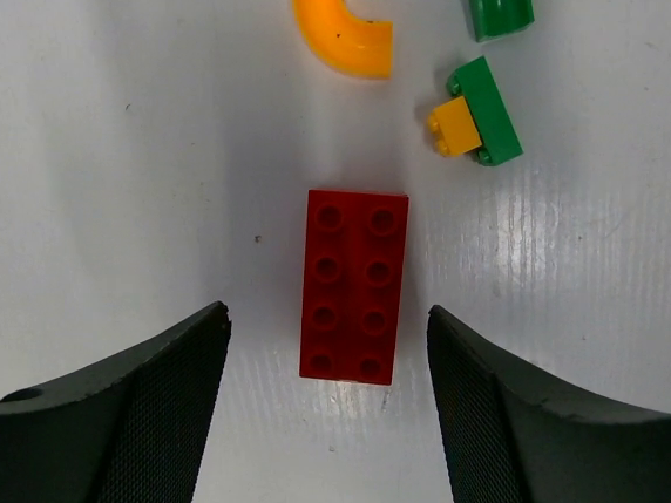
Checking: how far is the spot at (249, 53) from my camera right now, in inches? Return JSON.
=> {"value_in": 6.1}
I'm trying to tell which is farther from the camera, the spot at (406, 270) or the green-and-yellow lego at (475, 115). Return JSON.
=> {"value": "spot at (406, 270)"}
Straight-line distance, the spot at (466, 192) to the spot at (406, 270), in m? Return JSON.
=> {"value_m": 0.034}
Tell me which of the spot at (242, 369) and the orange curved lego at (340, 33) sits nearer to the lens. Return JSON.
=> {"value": "orange curved lego at (340, 33)"}
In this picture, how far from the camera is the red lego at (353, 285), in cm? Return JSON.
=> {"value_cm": 14.8}
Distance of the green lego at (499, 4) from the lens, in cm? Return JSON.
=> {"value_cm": 13.7}
